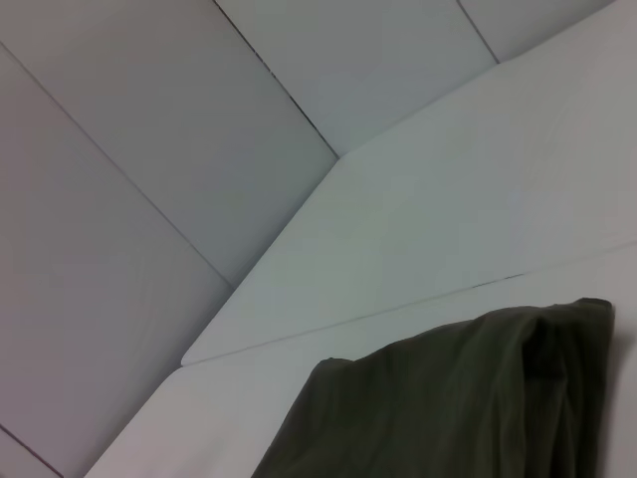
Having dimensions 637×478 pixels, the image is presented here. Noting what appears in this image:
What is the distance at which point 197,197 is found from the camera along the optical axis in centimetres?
103.4

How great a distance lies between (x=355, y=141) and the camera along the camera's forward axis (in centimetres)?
121.6

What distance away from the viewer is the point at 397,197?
817mm

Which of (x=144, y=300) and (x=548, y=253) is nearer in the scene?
(x=548, y=253)

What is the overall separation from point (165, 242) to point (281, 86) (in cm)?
41.8

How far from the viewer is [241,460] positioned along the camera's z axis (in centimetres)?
54.2

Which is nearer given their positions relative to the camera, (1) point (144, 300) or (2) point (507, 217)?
(2) point (507, 217)

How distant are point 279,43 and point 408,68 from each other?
254 millimetres

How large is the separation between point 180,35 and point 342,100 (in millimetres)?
316

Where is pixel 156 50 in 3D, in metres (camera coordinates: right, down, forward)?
(-0.287, -0.326, 1.041)

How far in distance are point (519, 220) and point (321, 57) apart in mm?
689

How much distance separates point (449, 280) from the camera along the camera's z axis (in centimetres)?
53.7

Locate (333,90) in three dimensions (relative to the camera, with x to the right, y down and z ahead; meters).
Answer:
(0.019, -0.288, 1.156)

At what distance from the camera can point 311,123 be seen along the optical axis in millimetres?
1230

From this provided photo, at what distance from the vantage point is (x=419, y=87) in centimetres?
107.3

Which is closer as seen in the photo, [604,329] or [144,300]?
[604,329]

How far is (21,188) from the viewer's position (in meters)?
0.857

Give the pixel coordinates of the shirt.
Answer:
[448, 404]
